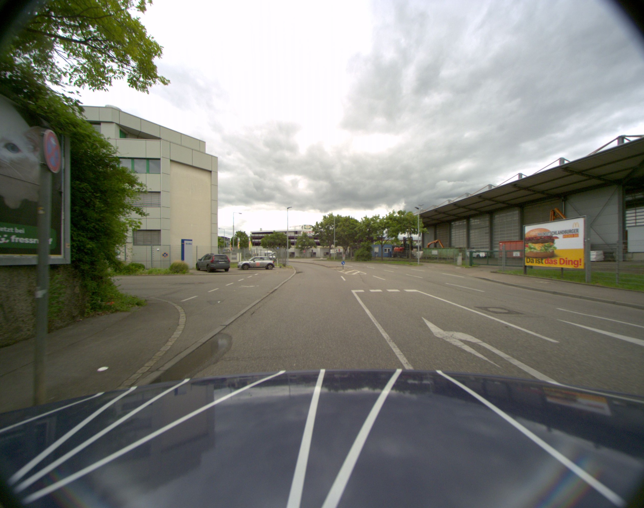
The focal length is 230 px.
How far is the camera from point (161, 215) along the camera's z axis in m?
23.4

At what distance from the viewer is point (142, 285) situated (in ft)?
41.7

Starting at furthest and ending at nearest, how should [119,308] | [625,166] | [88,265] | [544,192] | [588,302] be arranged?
[544,192] > [625,166] > [588,302] > [119,308] > [88,265]

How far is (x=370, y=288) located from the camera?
10.2 meters

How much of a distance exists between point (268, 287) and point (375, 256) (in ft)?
140

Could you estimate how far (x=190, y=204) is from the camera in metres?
26.2

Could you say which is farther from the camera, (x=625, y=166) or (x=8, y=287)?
(x=625, y=166)

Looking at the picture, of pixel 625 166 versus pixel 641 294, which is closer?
pixel 641 294

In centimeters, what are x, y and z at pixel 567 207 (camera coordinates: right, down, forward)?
(2964, -596, 2744)

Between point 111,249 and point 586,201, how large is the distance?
40980 mm

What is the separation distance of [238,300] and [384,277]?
9.22m

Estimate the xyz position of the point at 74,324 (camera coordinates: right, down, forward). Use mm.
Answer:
(-5393, 1462, 4895)

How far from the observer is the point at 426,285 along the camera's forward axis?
1113cm

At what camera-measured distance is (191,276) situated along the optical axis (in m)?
17.1

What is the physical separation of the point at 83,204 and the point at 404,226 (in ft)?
110

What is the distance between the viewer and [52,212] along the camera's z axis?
14.2ft

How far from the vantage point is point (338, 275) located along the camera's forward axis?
16534mm

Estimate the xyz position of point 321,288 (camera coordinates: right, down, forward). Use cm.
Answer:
(-9, 151, 1084)

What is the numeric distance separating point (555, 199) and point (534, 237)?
22.9m

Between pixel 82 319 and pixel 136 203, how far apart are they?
3.08 m

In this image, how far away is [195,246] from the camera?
85.1 feet

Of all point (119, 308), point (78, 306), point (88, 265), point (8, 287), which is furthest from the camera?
point (119, 308)

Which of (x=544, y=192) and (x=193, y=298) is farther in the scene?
(x=544, y=192)
